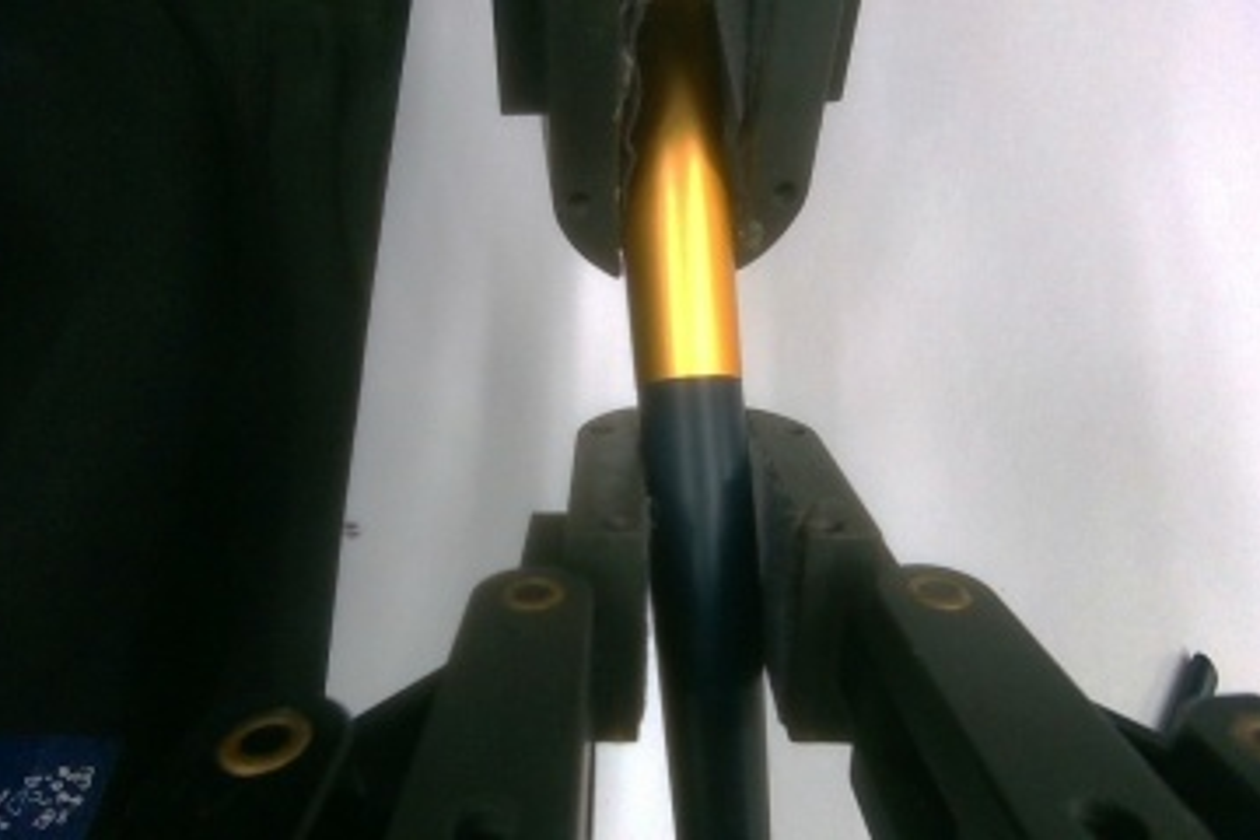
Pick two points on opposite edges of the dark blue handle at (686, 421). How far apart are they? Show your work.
True size ≈ 1.1 cm
Endpoints: (641, 425), (742, 417)
Size in the image = √((742 - 641)² + (425 - 417)²) = 101 px
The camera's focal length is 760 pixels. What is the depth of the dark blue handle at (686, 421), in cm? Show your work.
Distance = focal length × true size / size in the image = 760 × 1.1 / 101 = 8.3 cm
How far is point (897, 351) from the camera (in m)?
0.170
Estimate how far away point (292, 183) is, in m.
0.176
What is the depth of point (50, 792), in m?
0.165
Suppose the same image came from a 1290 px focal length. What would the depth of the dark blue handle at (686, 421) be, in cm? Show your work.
Distance = focal length × true size / size in the image = 1290 × 1.1 / 101 = 14.0 cm
